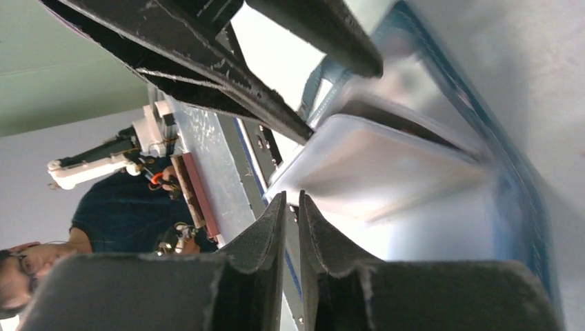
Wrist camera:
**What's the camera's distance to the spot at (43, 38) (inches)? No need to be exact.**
Roughly 46in from the viewpoint.

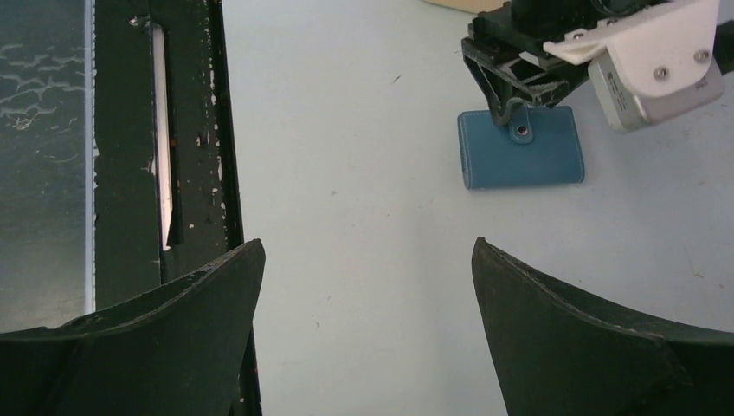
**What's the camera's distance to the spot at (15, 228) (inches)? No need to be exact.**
Roughly 13in from the viewpoint.

